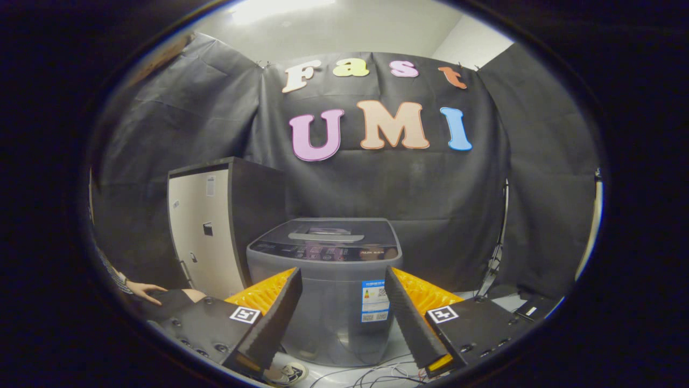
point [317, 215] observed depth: 84 centimetres
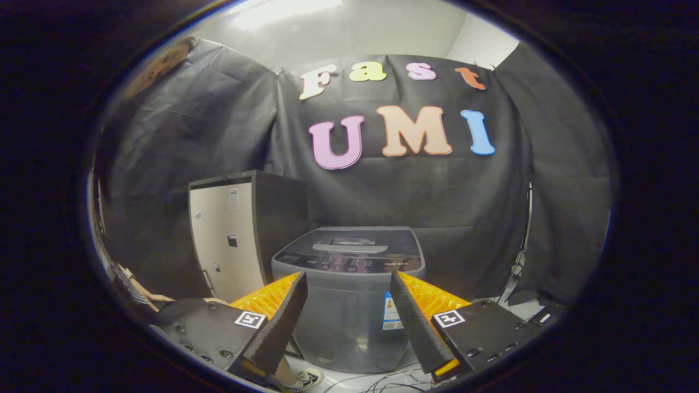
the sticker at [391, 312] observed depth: 30 centimetres
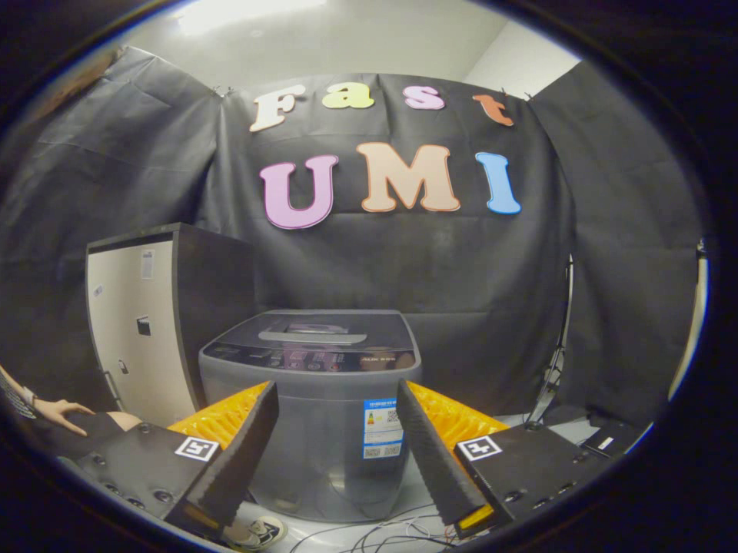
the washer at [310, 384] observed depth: 29 centimetres
